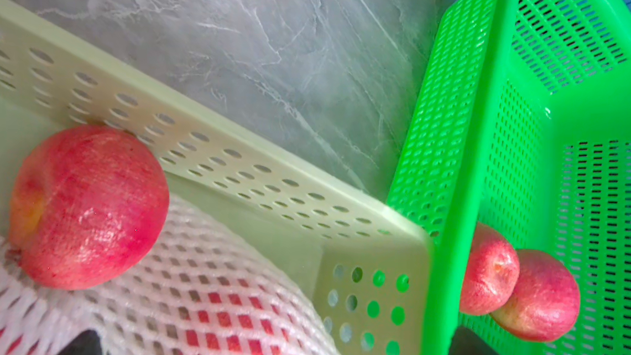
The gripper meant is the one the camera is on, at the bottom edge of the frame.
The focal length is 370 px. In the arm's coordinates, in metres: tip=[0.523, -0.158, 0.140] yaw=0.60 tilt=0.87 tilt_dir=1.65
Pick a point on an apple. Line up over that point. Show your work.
Apple: pixel (88, 201)
Going straight down, the gripper lands at: (189, 307)
Gap right in the picture ≈ -0.043 m
Gap up in the picture ≈ 0.039 m
Picture right, in the arm's axes = (cos(yaw), sin(yaw)) = (cos(0.60), sin(0.60)) = (0.825, 0.565)
Picture up, in the arm's axes = (-sin(yaw), cos(yaw)) = (-0.565, 0.825)
Move = gap right · picture right + gap up · picture up = -0.043 · (0.825, 0.565) + 0.039 · (-0.565, 0.825) = (-0.058, 0.008) m
Goal = tip + move = (0.523, -0.158) + (-0.058, 0.008) = (0.465, -0.150) m
Length of the move = √((-0.058)² + 0.008²) = 0.059 m
Already lined up (within 0.02 m)? 0.059 ≥ 0.02, so no
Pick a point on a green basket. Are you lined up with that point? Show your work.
Green basket: pixel (542, 150)
Going straight down, the gripper lands at: (189, 307)
Gap right in the picture ≈ 0.395 m
Gap up in the picture ≈ 0.114 m
Picture right, in the arm's axes = (cos(yaw), sin(yaw)) = (cos(0.60), sin(0.60)) = (0.825, 0.565)
Picture up, in the arm's axes = (-sin(yaw), cos(yaw)) = (-0.565, 0.825)
Move = gap right · picture right + gap up · picture up = 0.395 · (0.825, 0.565) + 0.114 · (-0.565, 0.825) = (0.261, 0.317) m
Goal = tip + move = (0.523, -0.158) + (0.261, 0.317) = (0.784, 0.159) m
Length of the move = √(0.261² + 0.317²) = 0.411 m
Lined up (within 0.02 m)? 0.411 ≥ 0.02, so no
